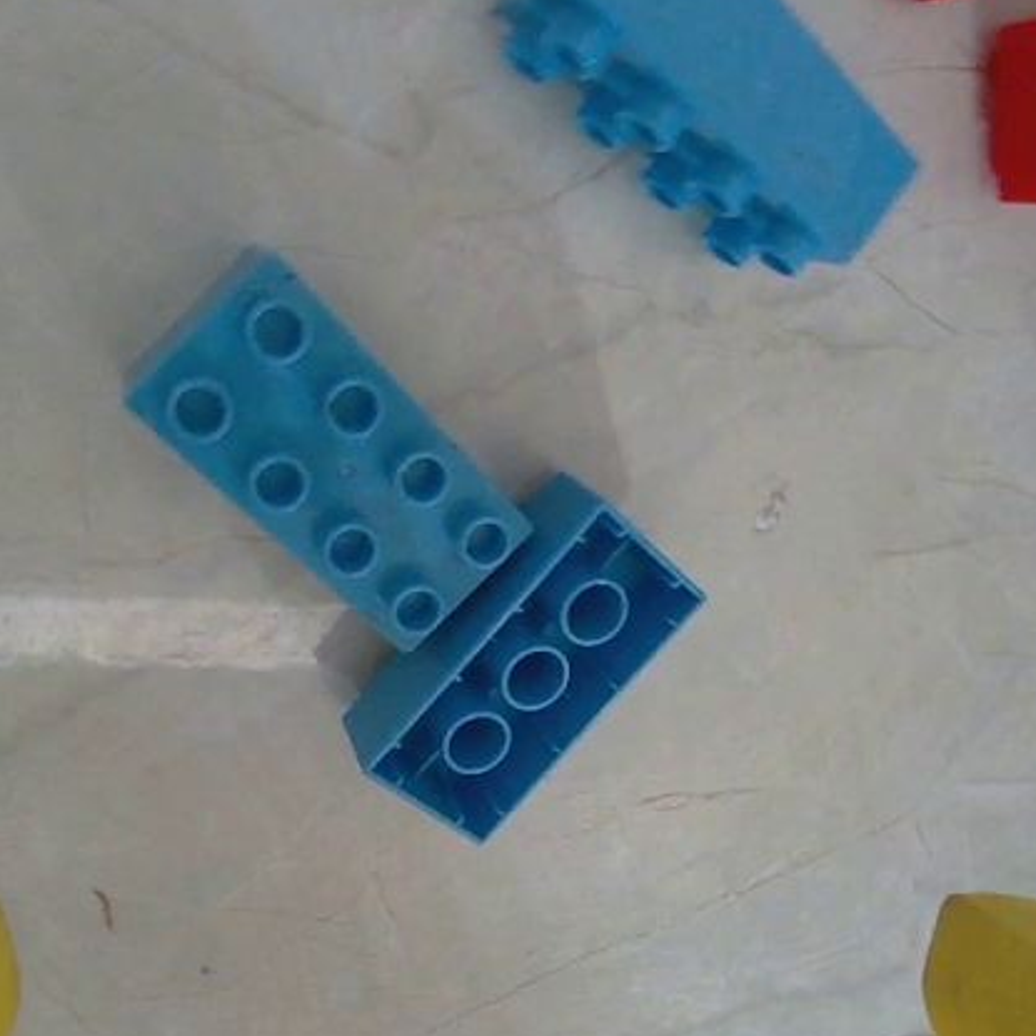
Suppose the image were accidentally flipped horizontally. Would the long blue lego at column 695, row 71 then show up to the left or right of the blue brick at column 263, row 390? left
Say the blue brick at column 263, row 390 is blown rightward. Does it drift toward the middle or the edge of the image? the middle
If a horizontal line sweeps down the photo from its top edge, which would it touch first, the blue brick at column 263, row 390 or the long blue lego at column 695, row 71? the long blue lego
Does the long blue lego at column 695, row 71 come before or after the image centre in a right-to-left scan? before
